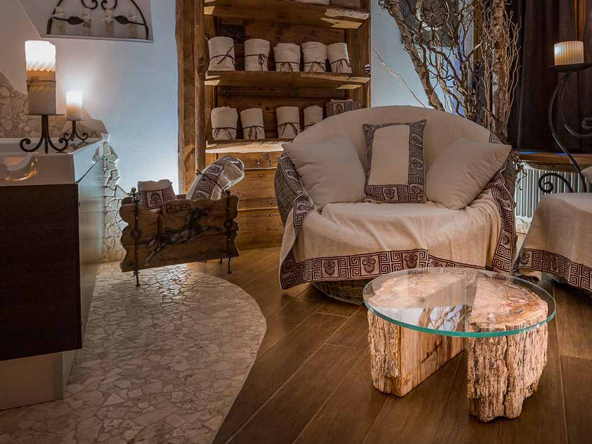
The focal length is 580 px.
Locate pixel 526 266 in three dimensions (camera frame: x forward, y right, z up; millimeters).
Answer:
(2746, 1137, -222)

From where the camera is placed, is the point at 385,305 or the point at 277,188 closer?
the point at 385,305

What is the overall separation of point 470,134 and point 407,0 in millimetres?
1239

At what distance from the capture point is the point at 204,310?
2684mm

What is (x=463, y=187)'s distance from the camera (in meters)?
2.76

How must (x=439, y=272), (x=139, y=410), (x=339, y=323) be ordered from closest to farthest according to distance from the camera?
1. (x=139, y=410)
2. (x=439, y=272)
3. (x=339, y=323)

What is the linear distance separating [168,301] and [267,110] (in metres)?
1.87

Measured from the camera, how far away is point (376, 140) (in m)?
3.12

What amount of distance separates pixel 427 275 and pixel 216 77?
2.33 meters

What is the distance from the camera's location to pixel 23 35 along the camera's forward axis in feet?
11.5

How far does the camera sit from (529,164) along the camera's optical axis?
3.98 metres

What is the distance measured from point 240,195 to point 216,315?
1546mm

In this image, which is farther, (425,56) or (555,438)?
(425,56)

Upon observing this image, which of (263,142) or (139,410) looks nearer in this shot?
(139,410)

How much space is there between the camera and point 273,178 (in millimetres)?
4115

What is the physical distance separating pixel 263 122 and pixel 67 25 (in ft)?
4.37

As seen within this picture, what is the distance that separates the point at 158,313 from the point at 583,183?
2421 mm

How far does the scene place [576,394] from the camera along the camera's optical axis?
1660mm

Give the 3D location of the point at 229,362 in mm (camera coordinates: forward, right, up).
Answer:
(2065, -228, -489)

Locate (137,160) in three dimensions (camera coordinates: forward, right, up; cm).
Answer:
(392, -102, 40)

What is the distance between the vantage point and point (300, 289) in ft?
9.88

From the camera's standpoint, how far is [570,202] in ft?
8.39

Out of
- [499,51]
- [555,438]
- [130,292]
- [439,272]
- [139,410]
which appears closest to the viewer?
[555,438]
